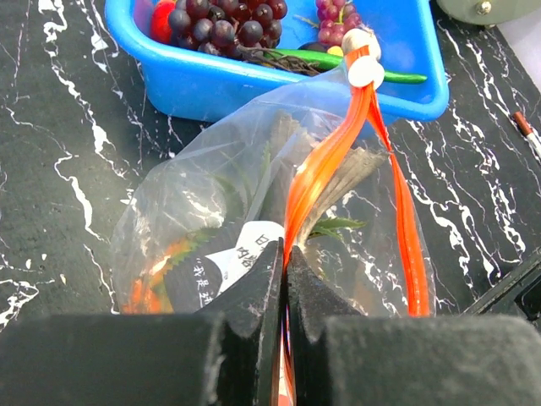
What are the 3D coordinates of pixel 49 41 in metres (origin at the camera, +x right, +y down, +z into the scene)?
(-0.218, -0.160, 0.370)

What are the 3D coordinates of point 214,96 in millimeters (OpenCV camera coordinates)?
(-50, -95, 330)

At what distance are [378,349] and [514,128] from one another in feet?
2.26

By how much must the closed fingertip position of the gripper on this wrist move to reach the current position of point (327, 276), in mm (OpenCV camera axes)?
(55, 57, 235)

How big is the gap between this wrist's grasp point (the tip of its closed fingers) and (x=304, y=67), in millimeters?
248

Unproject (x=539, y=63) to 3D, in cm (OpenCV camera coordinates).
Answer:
(50.4, -26.2, 65.2)

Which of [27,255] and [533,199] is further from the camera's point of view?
[533,199]

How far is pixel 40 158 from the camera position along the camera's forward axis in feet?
1.09

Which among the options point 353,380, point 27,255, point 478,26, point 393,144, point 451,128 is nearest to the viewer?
point 353,380

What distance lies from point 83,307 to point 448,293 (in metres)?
0.39

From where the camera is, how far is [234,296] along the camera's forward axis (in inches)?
3.62

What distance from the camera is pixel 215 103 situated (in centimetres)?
34.3

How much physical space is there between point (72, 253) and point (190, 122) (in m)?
0.17

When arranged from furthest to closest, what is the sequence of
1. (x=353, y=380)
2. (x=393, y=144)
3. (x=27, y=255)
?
1. (x=393, y=144)
2. (x=27, y=255)
3. (x=353, y=380)

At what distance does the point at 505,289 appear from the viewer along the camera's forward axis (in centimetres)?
46.1

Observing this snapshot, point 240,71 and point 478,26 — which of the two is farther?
point 478,26

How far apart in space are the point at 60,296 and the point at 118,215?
8.1 cm

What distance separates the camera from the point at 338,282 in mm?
388

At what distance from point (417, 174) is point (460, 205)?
0.08 metres

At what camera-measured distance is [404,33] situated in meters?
0.40

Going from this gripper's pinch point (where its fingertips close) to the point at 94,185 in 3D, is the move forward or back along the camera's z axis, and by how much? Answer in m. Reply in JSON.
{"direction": "forward", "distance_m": 0.191}

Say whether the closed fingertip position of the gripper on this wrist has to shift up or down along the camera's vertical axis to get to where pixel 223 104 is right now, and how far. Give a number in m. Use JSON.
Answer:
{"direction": "up", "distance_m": 0.112}

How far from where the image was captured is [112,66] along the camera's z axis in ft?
1.26

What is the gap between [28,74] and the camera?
353 millimetres

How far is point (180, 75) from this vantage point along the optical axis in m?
0.30

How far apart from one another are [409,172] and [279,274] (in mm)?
403

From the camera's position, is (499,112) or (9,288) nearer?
(9,288)
